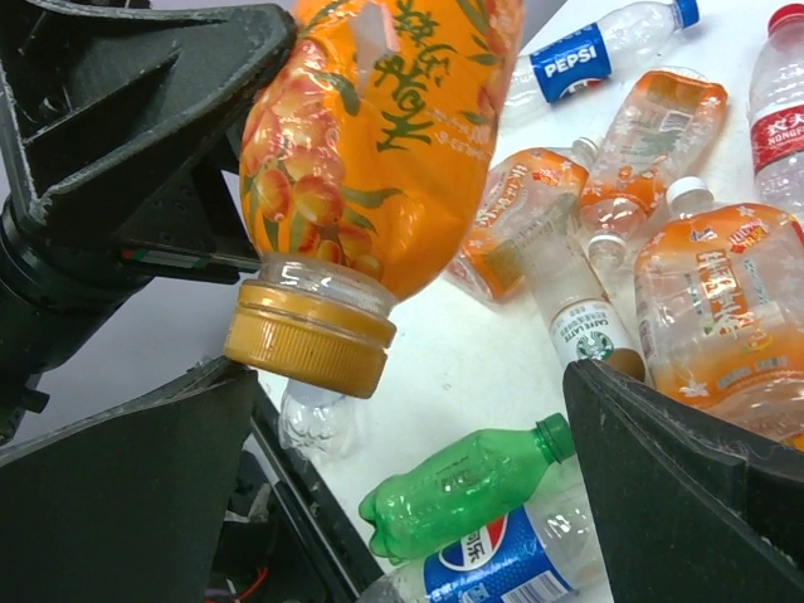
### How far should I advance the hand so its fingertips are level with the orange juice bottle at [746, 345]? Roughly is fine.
Around 93 mm.

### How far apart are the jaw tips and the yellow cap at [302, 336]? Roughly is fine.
Around 40 mm.

